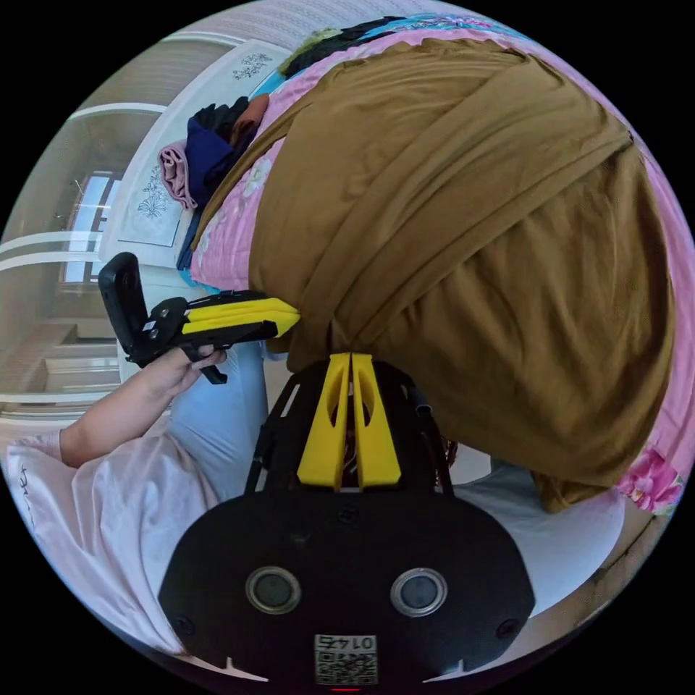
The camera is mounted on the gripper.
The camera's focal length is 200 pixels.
(1) What's the z-distance of the spot at (274, 261) from the camera (cm)?
Solution: About 20.9 cm.
(2) the depth at the spot at (318, 508) (cm)?
Solution: About 4.4 cm.
(3) Work out how far the spot at (463, 291) is from the spot at (392, 278). Measure in cm.
Solution: About 4.8 cm.
(4) Tell me the distance from the viewpoint to the spot at (388, 432). Measure in cm.
Solution: About 7.2 cm.
(5) Depth reading at the spot at (463, 291) (cm)?
Solution: About 10.8 cm.
(6) Which object lies further away from the lens, the spot at (187, 467) or the spot at (392, 278)?
Solution: The spot at (187, 467).
(7) depth of the spot at (305, 350)
Measure in cm.
Solution: About 22.6 cm.
